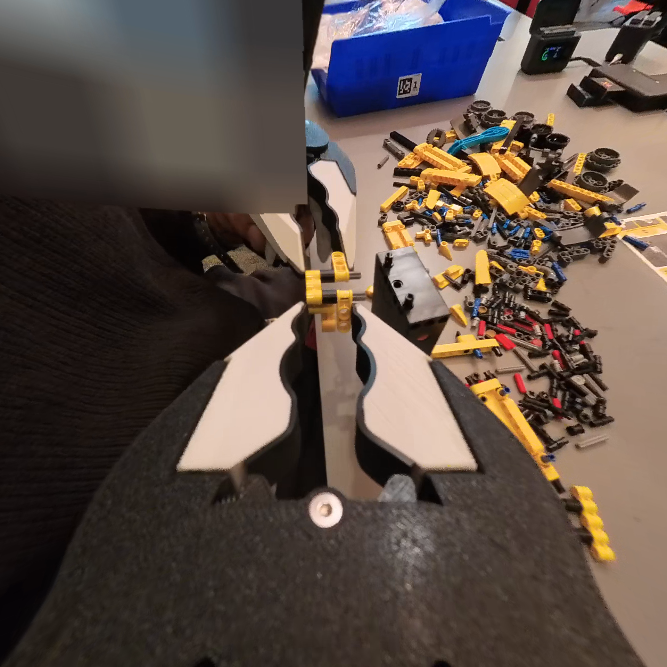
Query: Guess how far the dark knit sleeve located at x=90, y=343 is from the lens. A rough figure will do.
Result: 7 in
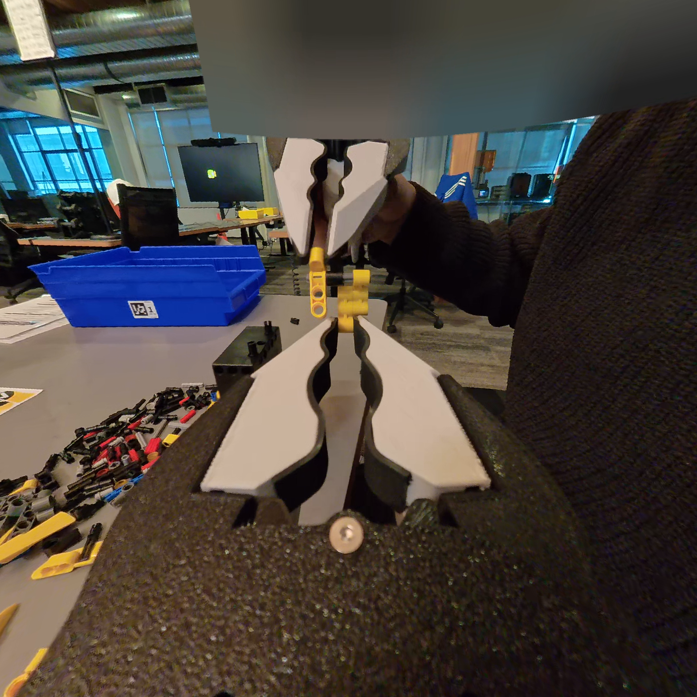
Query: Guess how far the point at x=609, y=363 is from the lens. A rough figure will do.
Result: 6 in
